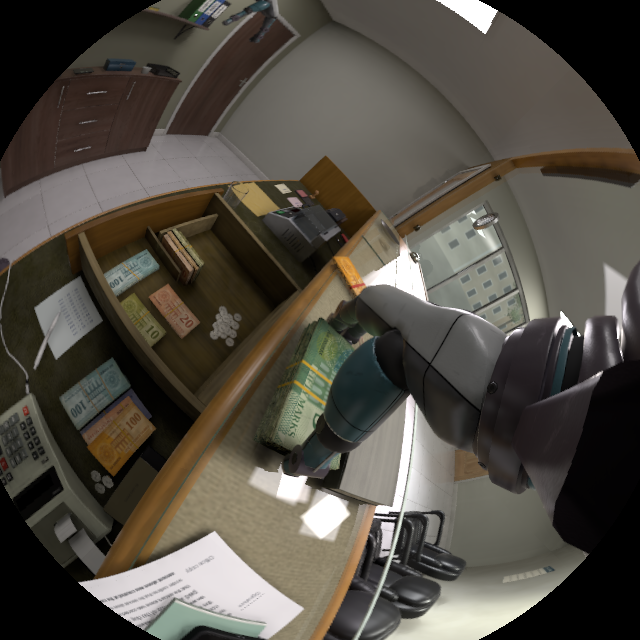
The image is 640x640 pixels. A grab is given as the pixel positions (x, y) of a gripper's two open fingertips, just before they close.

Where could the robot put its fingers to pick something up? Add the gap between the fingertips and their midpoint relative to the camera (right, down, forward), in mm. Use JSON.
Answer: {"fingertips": [[85, 374], [108, 413]], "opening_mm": 89, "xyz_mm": [-424, 141, 230]}

